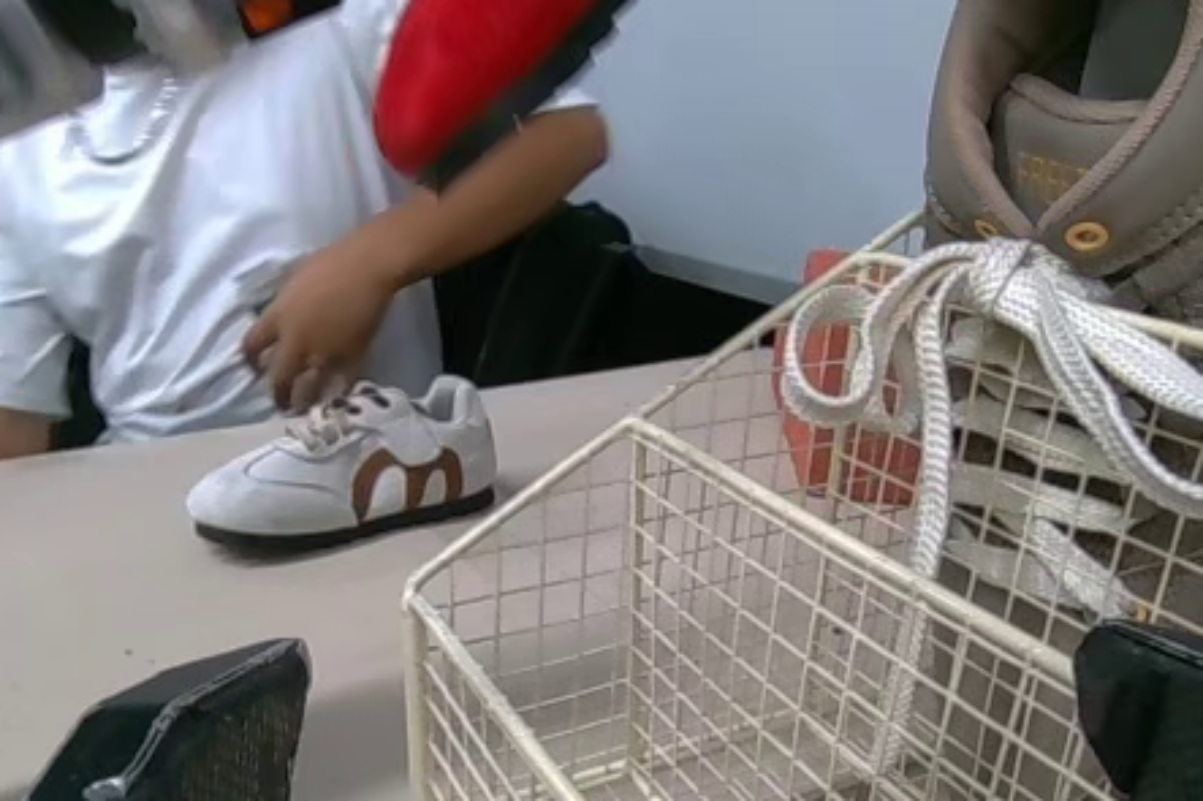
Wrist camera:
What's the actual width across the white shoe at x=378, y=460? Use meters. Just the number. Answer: 0.067
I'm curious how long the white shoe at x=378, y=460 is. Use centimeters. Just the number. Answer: 14.7
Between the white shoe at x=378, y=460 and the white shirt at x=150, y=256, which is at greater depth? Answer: white shirt
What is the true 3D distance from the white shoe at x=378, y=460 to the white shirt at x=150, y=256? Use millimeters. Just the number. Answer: 473
